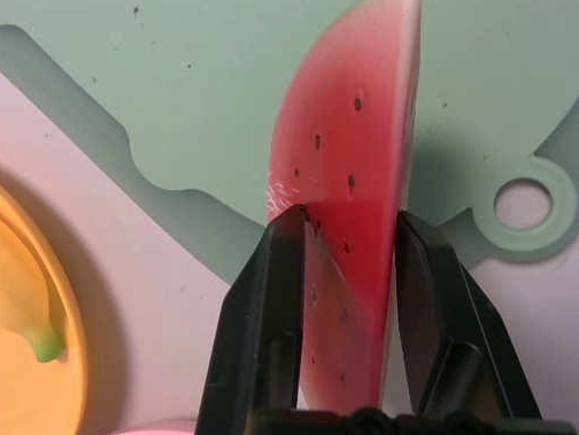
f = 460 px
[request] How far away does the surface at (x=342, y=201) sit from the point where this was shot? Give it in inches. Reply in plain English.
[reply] The surface at (x=342, y=201) sits 4.3 in from the camera.
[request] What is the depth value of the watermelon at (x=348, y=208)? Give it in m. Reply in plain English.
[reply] The distance between the lens and the watermelon at (x=348, y=208) is 0.107 m.
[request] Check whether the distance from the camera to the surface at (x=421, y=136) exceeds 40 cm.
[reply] no
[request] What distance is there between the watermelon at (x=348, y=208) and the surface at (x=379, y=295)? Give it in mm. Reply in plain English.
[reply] The Euclidean distance from the watermelon at (x=348, y=208) to the surface at (x=379, y=295) measures 21 mm.
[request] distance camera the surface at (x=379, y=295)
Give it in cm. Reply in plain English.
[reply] From the viewpoint of this photo, the surface at (x=379, y=295) is 10.0 cm away.
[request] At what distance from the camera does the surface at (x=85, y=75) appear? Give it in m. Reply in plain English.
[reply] Along the camera's viewing axis, the surface at (x=85, y=75) is 0.197 m out.
